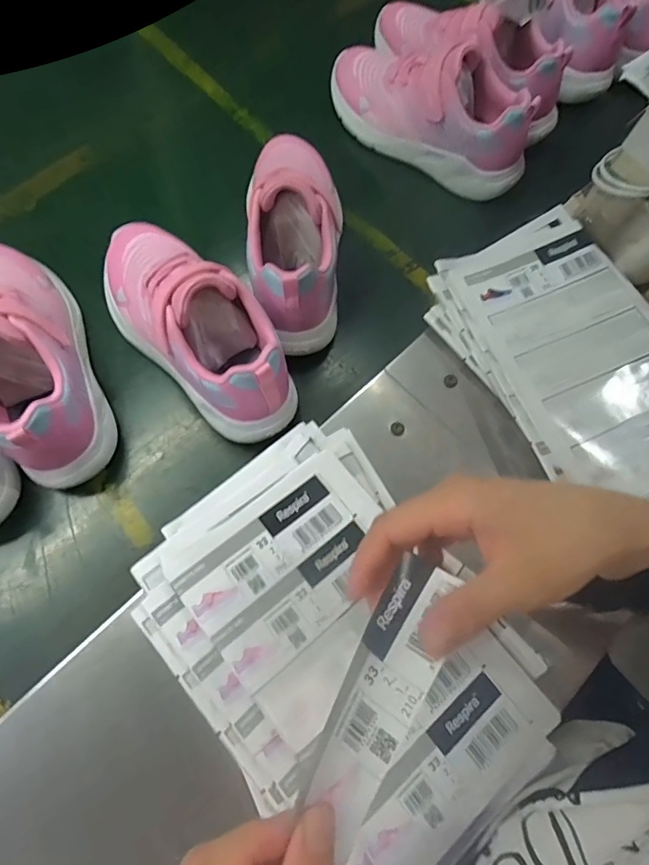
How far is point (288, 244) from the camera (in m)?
0.400
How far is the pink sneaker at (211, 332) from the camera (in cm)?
40.9
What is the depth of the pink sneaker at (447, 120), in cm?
50.3
